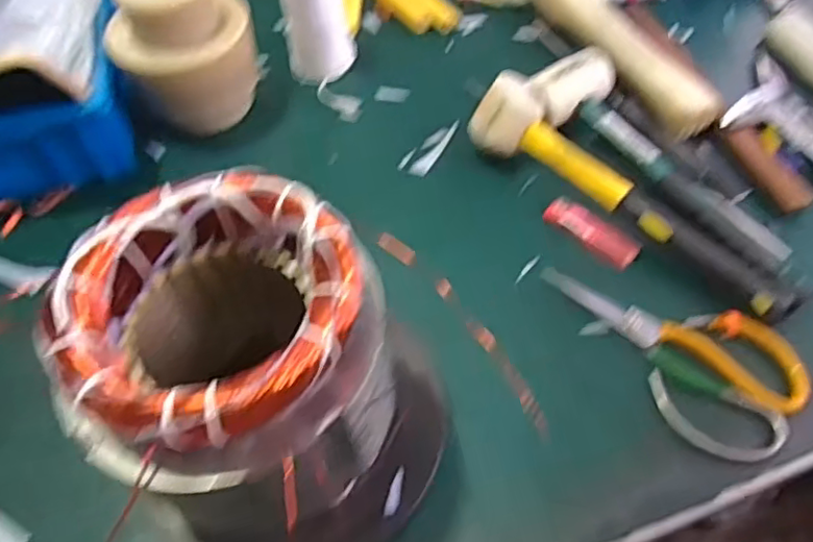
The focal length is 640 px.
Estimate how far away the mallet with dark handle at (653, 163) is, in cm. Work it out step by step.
Opposite edges: (565, 57), (773, 274)
Physical size ≈ 24.1 cm
Size in the image = √((773 − 565)² + (274 − 57)²) = 301 px
Distance = focal length × physical size / size in the image = 640 × 24.1 / 301 = 51.2 cm
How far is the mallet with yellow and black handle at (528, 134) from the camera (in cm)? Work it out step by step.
Opposite edges: (481, 96), (777, 322)
Physical size ≈ 28.7 cm
Size in the image = √((777 − 481)² + (322 − 96)²) = 372 px
Distance = focal length × physical size / size in the image = 640 × 28.7 / 372 = 49.4 cm
